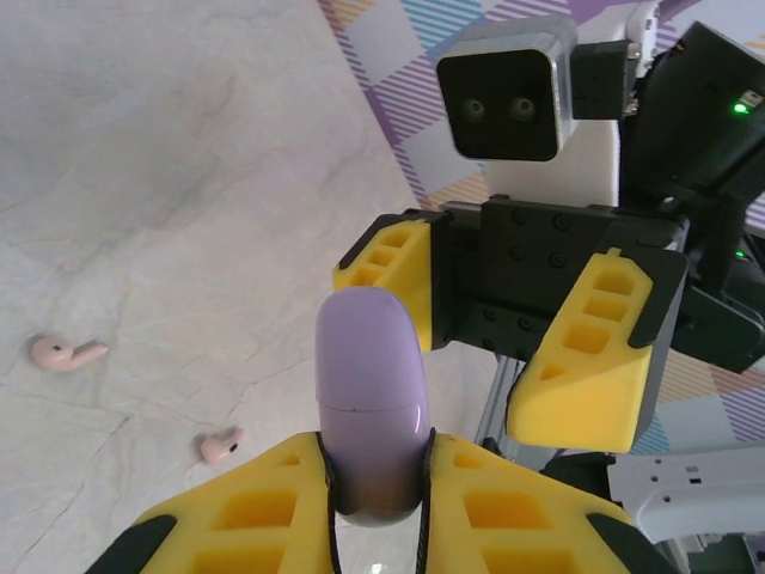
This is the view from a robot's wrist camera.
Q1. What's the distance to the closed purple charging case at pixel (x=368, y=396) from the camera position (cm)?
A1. about 8.1 cm

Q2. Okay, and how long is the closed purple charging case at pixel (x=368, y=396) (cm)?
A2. about 4.2 cm

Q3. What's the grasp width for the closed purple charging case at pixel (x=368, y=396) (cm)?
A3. about 1.9 cm

